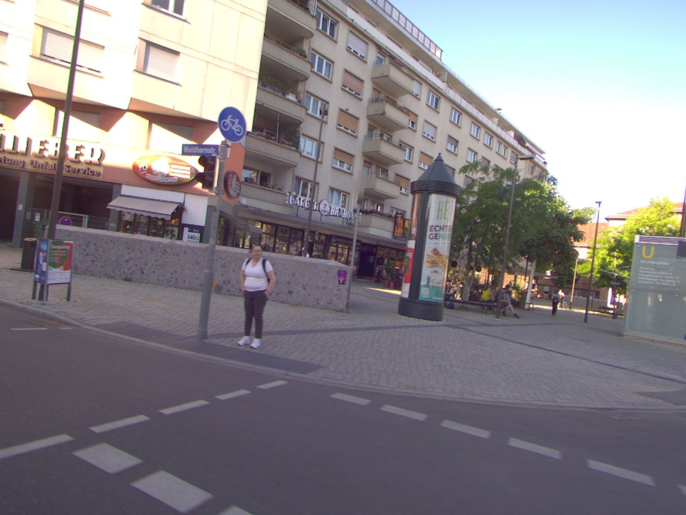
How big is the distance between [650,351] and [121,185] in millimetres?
23643

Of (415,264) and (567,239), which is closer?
(415,264)

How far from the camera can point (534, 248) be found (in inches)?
1033

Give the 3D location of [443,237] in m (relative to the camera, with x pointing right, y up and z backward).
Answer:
(3.30, 0.64, -14.04)

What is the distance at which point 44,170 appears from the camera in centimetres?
1969

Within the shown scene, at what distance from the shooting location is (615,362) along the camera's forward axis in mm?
12210

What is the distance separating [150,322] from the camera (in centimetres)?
891

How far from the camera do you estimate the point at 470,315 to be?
812 inches

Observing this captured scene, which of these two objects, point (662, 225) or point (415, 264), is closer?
point (415, 264)

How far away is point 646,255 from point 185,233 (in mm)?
21010

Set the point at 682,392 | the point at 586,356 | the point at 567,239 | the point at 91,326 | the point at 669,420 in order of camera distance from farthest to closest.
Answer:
1. the point at 567,239
2. the point at 586,356
3. the point at 682,392
4. the point at 91,326
5. the point at 669,420

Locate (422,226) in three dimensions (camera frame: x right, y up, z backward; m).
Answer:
(2.62, 0.97, -14.00)

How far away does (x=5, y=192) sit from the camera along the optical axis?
83.8 ft

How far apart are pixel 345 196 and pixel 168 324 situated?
24264 millimetres

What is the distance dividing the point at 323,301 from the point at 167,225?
10.8 m

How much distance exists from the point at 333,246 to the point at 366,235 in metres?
2.63

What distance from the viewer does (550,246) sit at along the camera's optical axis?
26136 millimetres

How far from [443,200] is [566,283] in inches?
3013

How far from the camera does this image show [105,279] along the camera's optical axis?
12.8 m

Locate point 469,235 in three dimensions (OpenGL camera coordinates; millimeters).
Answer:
(6193, 1037, -20963)

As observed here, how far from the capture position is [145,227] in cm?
2019

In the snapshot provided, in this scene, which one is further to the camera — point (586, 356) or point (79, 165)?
point (79, 165)

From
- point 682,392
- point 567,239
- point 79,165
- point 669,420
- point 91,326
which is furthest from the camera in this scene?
point 567,239
